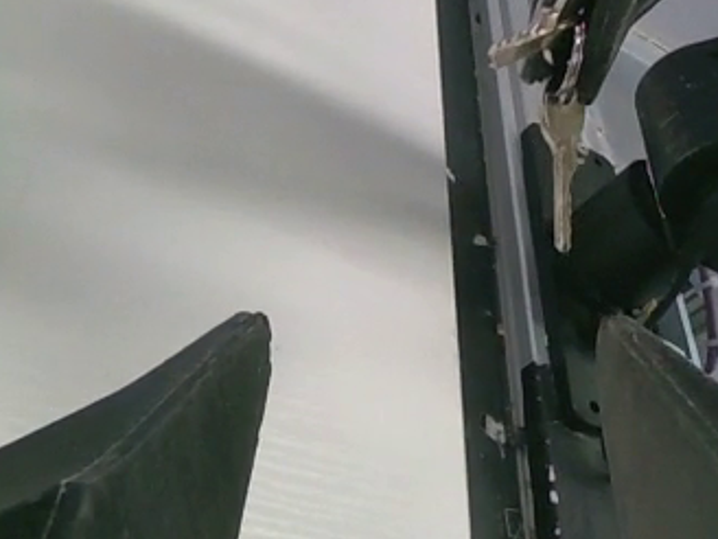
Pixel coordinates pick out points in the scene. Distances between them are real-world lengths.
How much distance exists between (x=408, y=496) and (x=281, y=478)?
5.3cm

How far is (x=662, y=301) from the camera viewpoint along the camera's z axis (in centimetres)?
42.6

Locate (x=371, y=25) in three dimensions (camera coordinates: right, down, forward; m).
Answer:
(0.007, -0.142, 0.489)

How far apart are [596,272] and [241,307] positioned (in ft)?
0.612

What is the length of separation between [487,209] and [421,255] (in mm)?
92

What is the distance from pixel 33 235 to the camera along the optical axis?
30.9cm

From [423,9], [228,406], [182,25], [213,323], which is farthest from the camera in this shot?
[423,9]

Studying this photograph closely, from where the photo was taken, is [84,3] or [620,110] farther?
[620,110]

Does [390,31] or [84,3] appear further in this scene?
[390,31]

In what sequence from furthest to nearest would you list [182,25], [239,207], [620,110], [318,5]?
1. [620,110]
2. [318,5]
3. [182,25]
4. [239,207]

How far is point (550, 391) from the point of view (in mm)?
401

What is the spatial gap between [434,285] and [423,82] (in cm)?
14.4

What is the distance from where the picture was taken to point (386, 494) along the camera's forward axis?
1.071 ft

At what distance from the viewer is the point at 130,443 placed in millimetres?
92

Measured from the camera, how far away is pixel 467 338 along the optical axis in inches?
16.46

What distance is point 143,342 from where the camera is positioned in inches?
12.14

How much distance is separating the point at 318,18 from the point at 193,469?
15.50 inches

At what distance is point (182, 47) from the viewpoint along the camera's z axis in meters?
0.399

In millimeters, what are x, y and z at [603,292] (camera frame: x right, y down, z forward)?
(125, 12, 427)

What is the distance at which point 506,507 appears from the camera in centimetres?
37.4

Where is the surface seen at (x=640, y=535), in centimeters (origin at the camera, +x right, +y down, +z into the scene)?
(3.8, 3.6, 11.3)

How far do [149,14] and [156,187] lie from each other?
0.101 metres

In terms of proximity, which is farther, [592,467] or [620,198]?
[620,198]
